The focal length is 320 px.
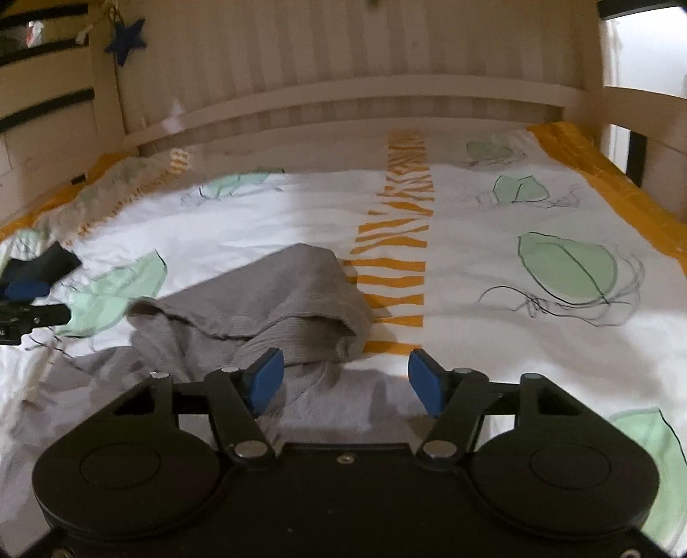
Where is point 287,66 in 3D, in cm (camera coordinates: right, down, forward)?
(-20.2, -71.8, 87.4)

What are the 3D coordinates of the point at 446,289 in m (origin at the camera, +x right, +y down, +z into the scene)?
(0.097, 0.008, 0.305)

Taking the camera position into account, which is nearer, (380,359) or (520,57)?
(380,359)

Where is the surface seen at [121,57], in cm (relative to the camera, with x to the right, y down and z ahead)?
(-100.2, -99.3, 86.6)

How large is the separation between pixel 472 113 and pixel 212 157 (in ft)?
2.868

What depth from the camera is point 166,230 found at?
1.789 feet

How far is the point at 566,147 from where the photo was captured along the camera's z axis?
0.603m

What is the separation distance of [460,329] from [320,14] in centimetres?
103.7

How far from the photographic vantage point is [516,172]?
0.564 metres

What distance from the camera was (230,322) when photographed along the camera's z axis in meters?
0.282

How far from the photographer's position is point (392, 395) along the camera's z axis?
204mm

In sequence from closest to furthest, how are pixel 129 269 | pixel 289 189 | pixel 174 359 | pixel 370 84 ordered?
pixel 174 359 → pixel 129 269 → pixel 289 189 → pixel 370 84

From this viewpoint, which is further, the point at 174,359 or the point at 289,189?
the point at 289,189

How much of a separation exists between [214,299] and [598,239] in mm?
468

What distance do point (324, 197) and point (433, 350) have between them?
380 millimetres

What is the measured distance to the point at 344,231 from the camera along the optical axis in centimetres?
44.5

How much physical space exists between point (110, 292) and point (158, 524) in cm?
50.7

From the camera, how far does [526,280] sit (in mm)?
293

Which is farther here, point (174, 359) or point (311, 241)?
point (311, 241)

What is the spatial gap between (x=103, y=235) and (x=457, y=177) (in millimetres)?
828

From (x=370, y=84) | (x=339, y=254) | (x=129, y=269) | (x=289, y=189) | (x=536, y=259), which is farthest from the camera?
(x=370, y=84)

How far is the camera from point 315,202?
534mm

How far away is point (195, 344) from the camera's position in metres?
0.266
